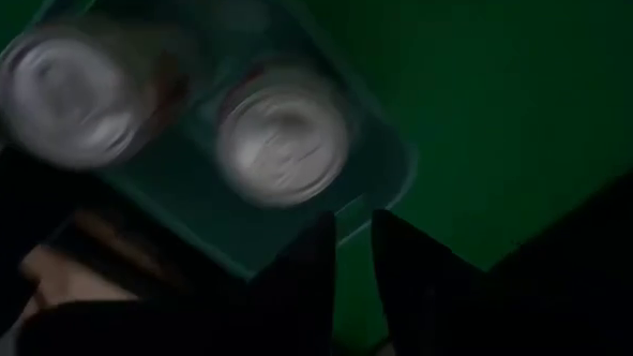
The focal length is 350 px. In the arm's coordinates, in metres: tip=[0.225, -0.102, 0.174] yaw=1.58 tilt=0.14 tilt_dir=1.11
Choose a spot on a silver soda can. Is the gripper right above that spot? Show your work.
Silver soda can: at (92, 82)
Spot straight below the gripper: (325, 161)
Gap right in the picture ≈ -0.096 m
Gap up in the picture ≈ 0.038 m
Picture right, in the arm's axes = (cos(yaw), sin(yaw)) = (cos(1.58), sin(1.58)) = (-0.009, 1.000)
Picture up, in the arm's axes = (-sin(yaw), cos(yaw)) = (-1.000, -0.009)
Move = gap right × picture right + gap up × picture up = -0.096 × (-0.009, 1.000) + 0.038 × (-1.000, -0.009) = (-0.037, -0.096) m
Target = tip + move = (0.225, -0.102) + (-0.037, -0.096) = (0.188, -0.198) m
Length of the move = √((-0.037)² + (-0.096)²) = 0.103 m
Lined up (within 0.02 m)? 0.103 ≥ 0.02, so no
